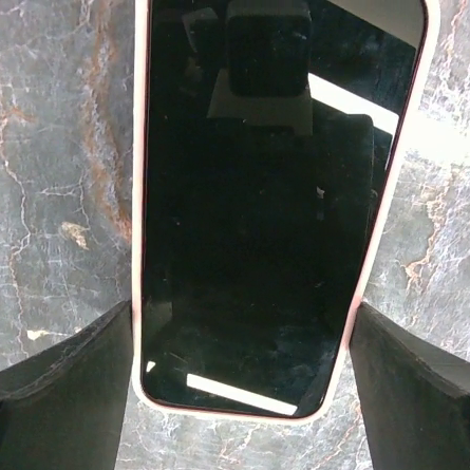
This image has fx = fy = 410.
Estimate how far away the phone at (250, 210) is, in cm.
12.1
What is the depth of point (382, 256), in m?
0.142
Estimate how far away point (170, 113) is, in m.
0.110
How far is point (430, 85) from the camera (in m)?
0.118
